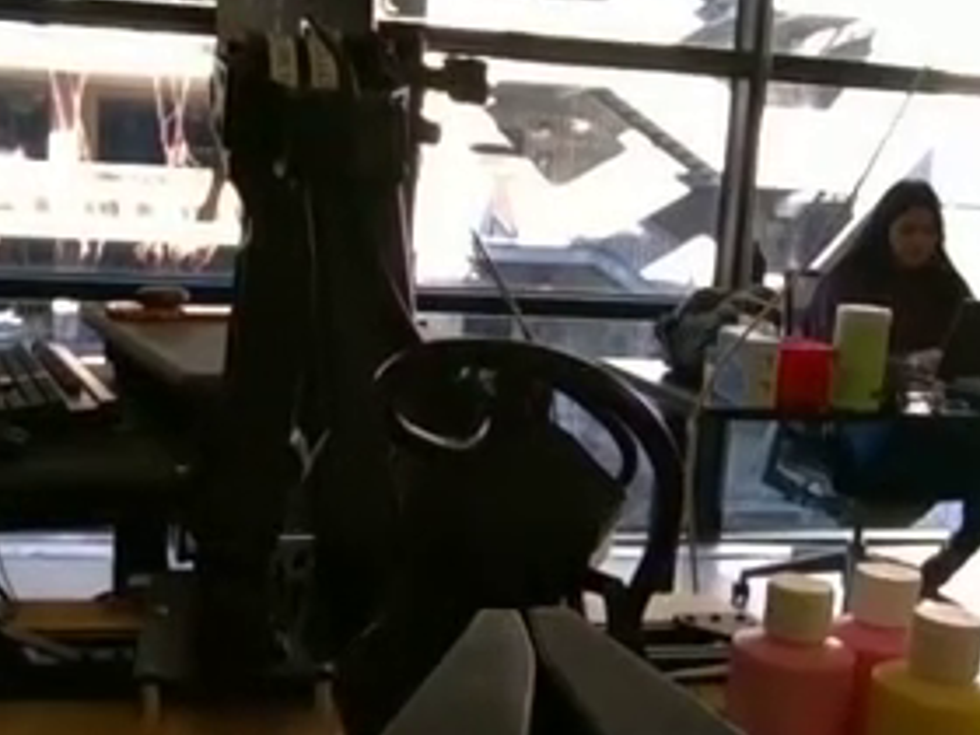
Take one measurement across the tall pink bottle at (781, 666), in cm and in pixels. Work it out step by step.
Actual size ≈ 4.9 cm
Edge pixels: (729, 661), (854, 674)
Size in the image = √((854 - 729)² + (674 - 661)²) = 126 px
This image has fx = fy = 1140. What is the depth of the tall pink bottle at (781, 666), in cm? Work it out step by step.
Distance = focal length · actual size / size in the image = 1140 · 4.9 / 126 = 44.3 cm
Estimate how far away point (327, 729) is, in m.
0.69
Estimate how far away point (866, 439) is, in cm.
292.2
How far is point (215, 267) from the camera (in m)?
3.55
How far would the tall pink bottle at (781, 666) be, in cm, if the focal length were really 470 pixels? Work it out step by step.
Distance = focal length · actual size / size in the image = 470 · 4.9 / 126 = 18.3 cm
